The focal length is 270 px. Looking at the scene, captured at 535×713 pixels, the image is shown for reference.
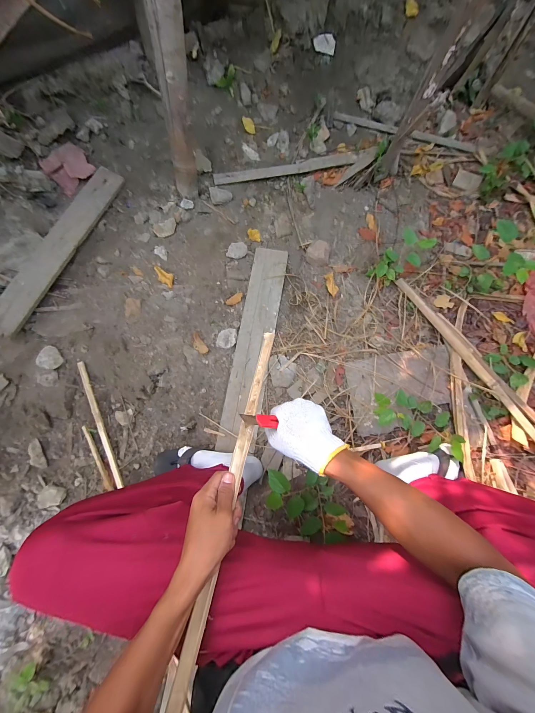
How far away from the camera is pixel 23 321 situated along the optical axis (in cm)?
75.9

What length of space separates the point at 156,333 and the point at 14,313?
381mm

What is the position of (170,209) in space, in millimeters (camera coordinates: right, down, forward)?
(-315, -476, 861)

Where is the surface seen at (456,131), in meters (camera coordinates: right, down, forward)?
(0.692, -0.822, 0.974)

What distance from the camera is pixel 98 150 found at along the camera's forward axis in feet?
2.826

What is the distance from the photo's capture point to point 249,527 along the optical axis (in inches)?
27.23

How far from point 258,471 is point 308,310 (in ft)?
1.607

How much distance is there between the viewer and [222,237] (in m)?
0.880

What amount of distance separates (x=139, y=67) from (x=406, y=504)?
4.431ft

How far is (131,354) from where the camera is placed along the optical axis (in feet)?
2.576

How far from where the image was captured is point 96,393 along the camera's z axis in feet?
2.527

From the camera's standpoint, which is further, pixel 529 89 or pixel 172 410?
pixel 529 89

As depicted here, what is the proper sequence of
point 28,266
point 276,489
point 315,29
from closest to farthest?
1. point 276,489
2. point 28,266
3. point 315,29

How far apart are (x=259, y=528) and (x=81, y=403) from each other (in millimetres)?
604

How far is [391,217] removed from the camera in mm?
928

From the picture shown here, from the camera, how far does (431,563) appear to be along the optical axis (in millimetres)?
345

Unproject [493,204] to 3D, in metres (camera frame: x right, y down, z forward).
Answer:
(0.780, -0.525, 0.919)

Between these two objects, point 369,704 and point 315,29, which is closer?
point 369,704

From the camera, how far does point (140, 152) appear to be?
87.9cm

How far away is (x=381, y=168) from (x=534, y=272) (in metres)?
0.596

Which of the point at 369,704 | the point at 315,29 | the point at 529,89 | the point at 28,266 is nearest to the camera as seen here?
the point at 369,704

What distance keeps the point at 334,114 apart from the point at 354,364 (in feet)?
2.932
